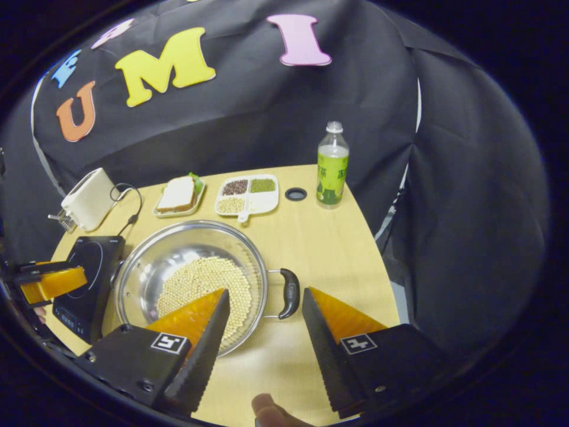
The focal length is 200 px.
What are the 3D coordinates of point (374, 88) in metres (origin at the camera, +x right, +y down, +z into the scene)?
(0.334, -0.500, 0.481)

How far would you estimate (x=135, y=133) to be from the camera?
510 millimetres

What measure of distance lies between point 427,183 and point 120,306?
0.98 m

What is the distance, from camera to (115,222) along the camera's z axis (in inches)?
17.81

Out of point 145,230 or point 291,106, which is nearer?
point 145,230

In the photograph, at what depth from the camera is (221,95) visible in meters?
0.49

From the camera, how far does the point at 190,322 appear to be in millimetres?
84

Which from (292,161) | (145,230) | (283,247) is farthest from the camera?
(292,161)

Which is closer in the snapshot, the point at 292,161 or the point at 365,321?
the point at 365,321

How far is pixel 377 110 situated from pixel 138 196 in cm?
95.4

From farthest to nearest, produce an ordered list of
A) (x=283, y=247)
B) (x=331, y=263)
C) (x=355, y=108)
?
1. (x=355, y=108)
2. (x=283, y=247)
3. (x=331, y=263)

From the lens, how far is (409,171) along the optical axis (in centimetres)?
69.2

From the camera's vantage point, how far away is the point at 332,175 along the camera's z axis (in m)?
0.36

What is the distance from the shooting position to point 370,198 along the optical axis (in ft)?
2.75

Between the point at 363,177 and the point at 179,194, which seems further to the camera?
the point at 363,177

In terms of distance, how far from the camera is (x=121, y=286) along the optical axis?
8.71 inches

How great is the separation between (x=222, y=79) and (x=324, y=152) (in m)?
0.47

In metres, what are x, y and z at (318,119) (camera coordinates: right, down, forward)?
(0.128, -0.375, 0.594)

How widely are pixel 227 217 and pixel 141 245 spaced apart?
0.21 meters

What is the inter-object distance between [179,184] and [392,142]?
789 mm

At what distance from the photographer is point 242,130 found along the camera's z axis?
603 mm

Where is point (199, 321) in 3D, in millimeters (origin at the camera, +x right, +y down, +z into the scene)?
(-48, 72, 87)

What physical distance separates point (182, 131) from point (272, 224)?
522 millimetres
